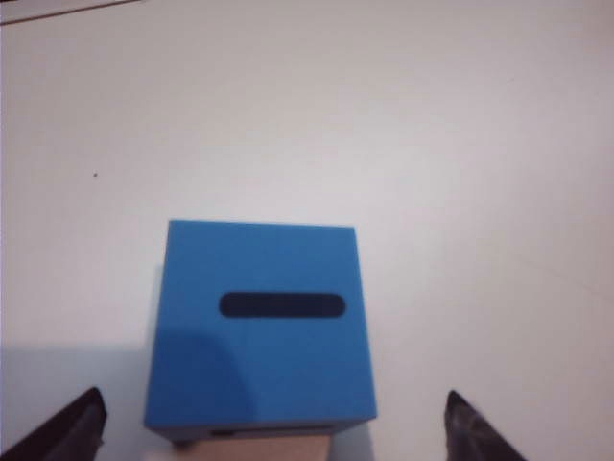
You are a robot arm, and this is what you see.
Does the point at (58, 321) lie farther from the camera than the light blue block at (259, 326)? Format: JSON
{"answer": true}

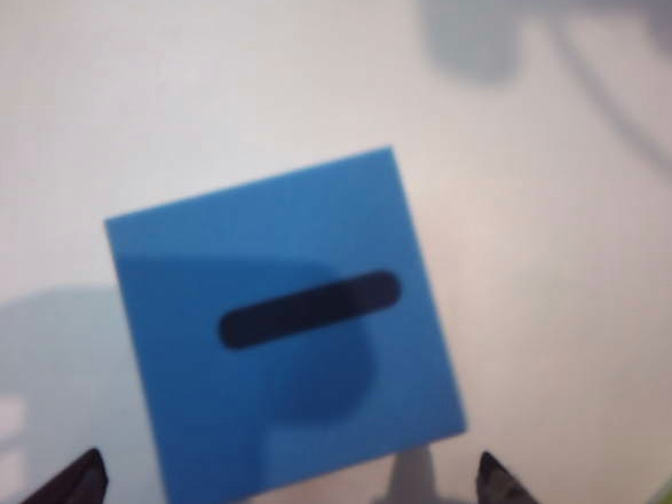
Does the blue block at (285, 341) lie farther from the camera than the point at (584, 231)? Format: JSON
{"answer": false}

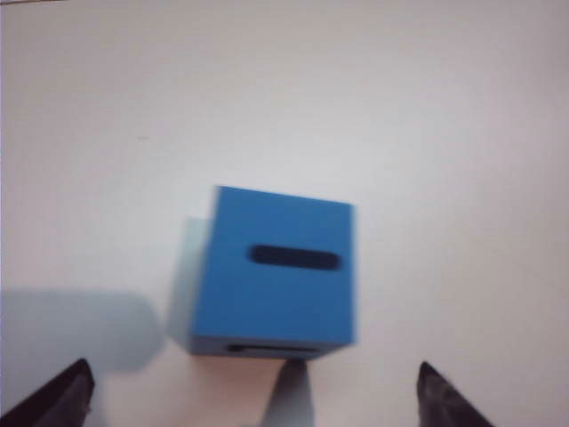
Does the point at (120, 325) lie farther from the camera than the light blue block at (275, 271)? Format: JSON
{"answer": true}

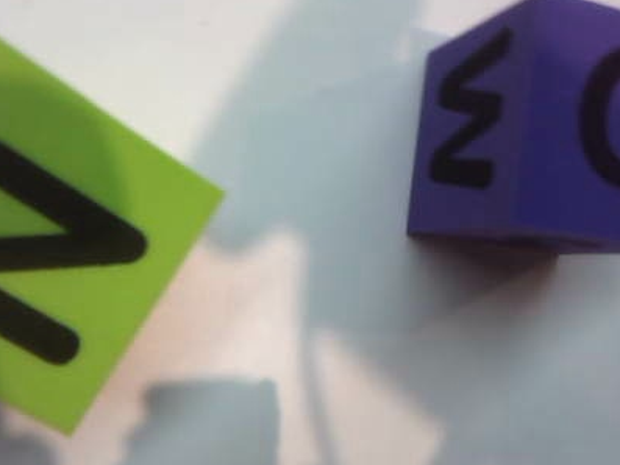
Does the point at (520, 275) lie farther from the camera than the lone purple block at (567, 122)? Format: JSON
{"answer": true}

